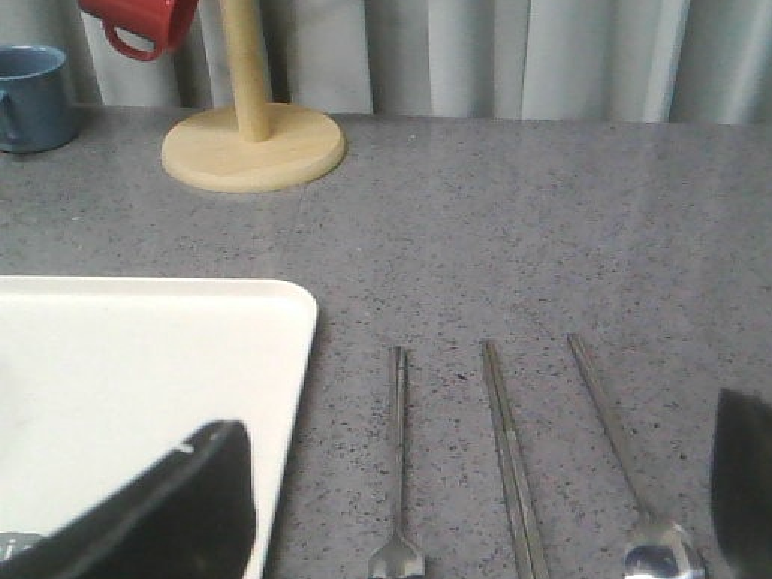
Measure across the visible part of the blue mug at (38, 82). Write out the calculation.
True span ~ 8.7 cm
Endpoints: (38, 45), (38, 150)
Span in pixels = 150 - 45 = 105 px
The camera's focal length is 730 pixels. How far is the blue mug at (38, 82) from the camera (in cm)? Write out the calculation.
Depth = focal length * true span / span in pixels = 730 * 8.7 / 105 = 60.5 cm
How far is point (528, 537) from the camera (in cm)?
33.6
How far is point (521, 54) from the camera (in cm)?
69.0
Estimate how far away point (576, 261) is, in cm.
52.0
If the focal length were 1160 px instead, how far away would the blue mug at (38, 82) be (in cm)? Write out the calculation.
Depth = focal length * true span / span in pixels = 1160 * 8.7 / 105 = 96.1 cm
